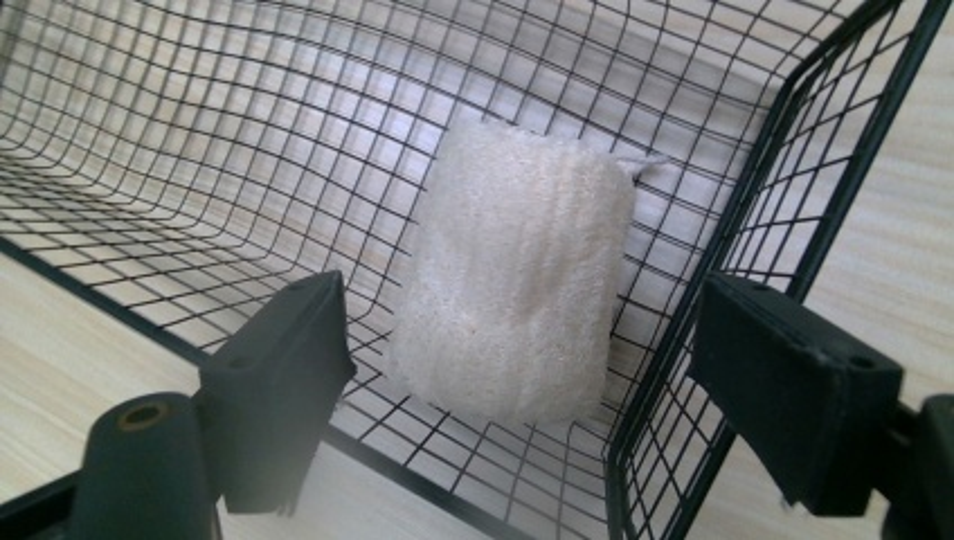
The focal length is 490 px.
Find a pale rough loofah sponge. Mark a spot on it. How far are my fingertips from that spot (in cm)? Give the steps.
Where the fingertips would meet: at (514, 298), depth ≈ 11.2 cm
Pale rough loofah sponge: at (505, 302), depth ≈ 12.4 cm
Forward = object depth - fingertip depth = 12.4 - 11.2 = 1.2 cm
Right of the fingertips ≈ -0.2 cm
Down from the fingertips ≈ 0.2 cm
Total distance = √(forward² + right² + down²) = √(1.2² + (-0.2)² + 0.2²) = 1.2 cm
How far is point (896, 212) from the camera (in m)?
0.16
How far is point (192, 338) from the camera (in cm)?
22.4
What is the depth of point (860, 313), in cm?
16.0
